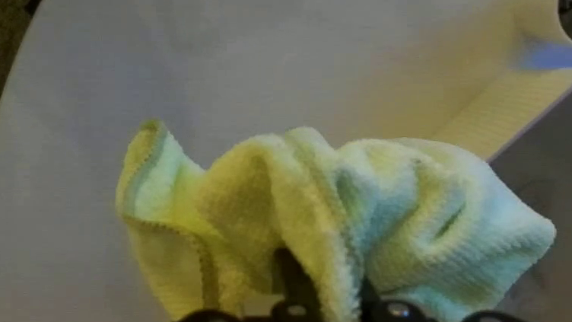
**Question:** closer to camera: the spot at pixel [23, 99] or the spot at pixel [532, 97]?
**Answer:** The spot at pixel [532, 97] is closer to the camera.

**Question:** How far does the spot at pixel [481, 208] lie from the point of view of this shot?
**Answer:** Estimated at 163 millimetres.

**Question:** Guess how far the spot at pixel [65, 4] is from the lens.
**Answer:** Looks like 577 millimetres.

